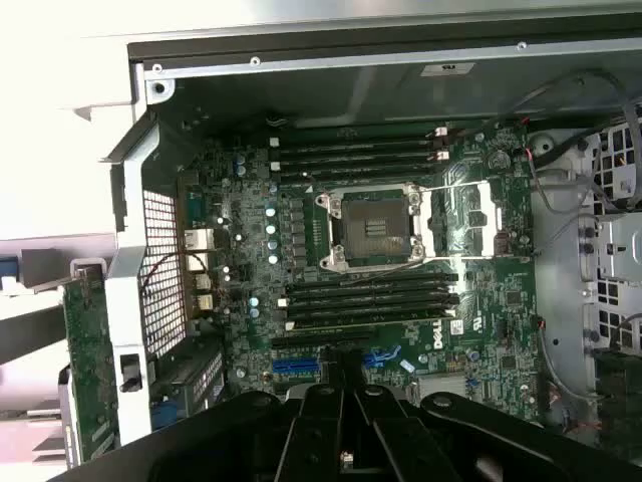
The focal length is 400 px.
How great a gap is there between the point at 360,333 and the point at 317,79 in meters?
0.214

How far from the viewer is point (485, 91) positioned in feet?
0.939

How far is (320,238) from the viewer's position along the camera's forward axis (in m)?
0.351

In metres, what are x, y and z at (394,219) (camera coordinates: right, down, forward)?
(0.066, -0.023, 0.350)

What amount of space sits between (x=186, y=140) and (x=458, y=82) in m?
0.189

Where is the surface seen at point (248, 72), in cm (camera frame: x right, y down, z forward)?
(-3.7, -8.9, 20.2)

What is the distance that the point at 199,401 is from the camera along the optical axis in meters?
0.270

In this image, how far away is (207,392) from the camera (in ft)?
0.955

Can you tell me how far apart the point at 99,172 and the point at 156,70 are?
20.8 cm

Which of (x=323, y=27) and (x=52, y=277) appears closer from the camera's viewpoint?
(x=323, y=27)

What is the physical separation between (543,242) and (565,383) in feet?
0.457

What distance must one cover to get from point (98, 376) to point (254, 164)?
0.217 m

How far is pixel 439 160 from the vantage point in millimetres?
340

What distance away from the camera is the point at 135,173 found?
21.5cm

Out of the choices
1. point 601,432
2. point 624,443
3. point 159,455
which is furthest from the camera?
point 601,432

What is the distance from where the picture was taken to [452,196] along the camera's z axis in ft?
1.152

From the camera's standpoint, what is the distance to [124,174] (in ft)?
0.707

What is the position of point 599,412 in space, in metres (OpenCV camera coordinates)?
(0.228, 0.135, 0.318)

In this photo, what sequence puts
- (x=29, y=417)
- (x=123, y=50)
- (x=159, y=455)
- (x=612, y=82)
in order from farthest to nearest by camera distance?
(x=29, y=417), (x=612, y=82), (x=123, y=50), (x=159, y=455)

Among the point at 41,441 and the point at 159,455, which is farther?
the point at 41,441

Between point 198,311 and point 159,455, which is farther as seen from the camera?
point 198,311

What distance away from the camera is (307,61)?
0.201 m

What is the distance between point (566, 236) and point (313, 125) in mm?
260
